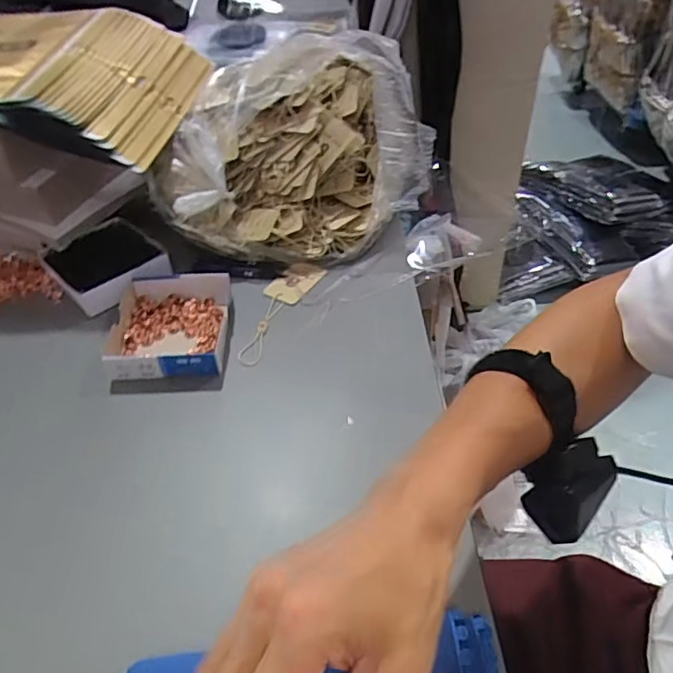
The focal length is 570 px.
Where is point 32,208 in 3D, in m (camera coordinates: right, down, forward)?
(-0.300, -0.127, 0.568)

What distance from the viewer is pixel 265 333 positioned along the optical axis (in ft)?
1.77

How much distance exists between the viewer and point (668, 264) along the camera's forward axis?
0.33 m

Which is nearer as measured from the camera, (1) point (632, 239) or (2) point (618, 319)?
(2) point (618, 319)

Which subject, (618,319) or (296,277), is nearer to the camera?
(618,319)

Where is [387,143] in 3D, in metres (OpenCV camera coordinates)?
(0.054, -0.204, 0.607)

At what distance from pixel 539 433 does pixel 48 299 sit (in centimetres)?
49.2

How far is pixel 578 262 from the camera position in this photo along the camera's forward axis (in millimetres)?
1541

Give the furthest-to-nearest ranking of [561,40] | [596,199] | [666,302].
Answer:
[561,40], [596,199], [666,302]

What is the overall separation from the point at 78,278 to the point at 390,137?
0.35m

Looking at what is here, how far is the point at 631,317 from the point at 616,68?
2.16 m

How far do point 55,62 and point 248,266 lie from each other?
265 mm

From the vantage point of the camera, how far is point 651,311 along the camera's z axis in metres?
0.33

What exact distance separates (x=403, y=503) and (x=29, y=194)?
484mm

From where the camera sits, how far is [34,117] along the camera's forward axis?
48.9 cm

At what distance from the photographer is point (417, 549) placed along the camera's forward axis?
259mm

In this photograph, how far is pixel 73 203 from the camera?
0.60m

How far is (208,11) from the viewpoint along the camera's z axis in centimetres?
113.4

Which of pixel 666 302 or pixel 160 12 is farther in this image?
pixel 160 12

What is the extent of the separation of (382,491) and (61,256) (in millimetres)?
452

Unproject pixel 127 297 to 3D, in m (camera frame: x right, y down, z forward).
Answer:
(-0.203, -0.038, 0.558)

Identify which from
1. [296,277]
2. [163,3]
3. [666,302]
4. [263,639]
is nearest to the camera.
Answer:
[263,639]

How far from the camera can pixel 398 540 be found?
0.26 metres
